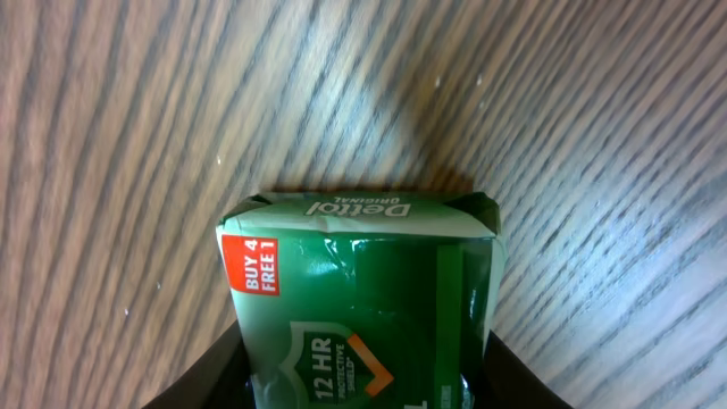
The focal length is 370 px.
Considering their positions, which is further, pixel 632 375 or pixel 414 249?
pixel 632 375

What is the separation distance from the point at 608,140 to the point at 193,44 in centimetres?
9.6

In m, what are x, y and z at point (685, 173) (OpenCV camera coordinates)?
(0.070, -0.006, 0.078)

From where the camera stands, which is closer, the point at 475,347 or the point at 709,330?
the point at 475,347

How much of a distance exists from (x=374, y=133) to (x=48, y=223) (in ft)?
0.34

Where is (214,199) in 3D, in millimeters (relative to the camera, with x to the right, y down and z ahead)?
(-39, -1, 99)

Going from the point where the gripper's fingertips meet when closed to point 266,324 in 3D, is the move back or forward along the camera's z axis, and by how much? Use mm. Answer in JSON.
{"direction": "back", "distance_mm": 25}

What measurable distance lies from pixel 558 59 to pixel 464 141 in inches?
0.97

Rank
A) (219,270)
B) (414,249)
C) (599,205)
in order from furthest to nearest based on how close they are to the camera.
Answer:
(219,270) → (599,205) → (414,249)

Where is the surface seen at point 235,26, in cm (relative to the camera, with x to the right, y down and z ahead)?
(-2.8, -4.0, 8.3)

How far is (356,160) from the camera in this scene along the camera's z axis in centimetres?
8.9

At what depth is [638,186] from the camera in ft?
0.26

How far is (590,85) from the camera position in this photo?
7.6 cm

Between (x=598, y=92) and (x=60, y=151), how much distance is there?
136mm

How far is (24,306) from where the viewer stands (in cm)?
12.4

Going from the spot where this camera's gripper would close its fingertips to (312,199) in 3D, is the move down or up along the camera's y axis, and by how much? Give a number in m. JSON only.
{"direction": "up", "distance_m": 0.036}

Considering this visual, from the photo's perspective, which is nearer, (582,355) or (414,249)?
(414,249)

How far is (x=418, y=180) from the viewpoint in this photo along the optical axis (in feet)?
0.29

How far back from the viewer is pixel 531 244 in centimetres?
8.9

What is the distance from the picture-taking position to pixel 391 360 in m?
0.07

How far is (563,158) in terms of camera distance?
0.08m

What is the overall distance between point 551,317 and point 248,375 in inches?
2.94

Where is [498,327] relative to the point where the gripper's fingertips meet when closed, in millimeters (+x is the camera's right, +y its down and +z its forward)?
(37, -2, 3)

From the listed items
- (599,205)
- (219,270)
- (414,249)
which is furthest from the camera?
(219,270)

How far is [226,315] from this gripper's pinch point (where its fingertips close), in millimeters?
43

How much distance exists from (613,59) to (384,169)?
0.05m

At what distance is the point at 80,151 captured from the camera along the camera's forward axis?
0.330 feet
